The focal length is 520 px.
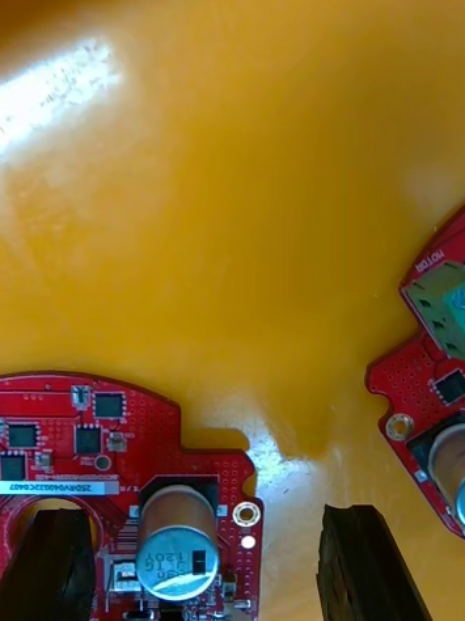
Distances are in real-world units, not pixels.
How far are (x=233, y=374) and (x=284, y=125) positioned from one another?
51 millimetres

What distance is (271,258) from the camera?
0.10m

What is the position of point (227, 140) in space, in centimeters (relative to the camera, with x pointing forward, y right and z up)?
(9.3, -0.1, 3.1)

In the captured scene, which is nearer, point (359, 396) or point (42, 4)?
point (42, 4)

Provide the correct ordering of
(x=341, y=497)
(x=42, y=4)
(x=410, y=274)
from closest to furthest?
(x=42, y=4) < (x=410, y=274) < (x=341, y=497)

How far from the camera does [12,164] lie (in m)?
0.09

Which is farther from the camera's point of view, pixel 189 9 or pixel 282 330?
pixel 282 330

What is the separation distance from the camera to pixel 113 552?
0.379ft

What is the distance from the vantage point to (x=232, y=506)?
0.382 ft

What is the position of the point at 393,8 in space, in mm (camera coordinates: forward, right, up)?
(88, 28, 53)

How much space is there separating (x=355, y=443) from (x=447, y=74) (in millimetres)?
78

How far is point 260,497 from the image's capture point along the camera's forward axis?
122 mm

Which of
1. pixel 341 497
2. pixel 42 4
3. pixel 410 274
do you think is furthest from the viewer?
pixel 341 497

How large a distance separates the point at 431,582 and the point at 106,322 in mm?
107

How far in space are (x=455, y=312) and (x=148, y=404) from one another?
6.2 centimetres

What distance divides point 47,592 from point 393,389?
74 mm

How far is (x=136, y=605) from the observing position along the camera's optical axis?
0.389 ft

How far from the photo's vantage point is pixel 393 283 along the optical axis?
106 millimetres

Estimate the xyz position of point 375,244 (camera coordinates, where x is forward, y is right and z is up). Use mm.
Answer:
(103, 28, 13)

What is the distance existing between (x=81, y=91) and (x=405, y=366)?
82mm

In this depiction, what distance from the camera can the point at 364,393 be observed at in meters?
0.11

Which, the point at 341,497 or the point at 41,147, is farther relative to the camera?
the point at 341,497

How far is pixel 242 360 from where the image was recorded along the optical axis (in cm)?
10.9
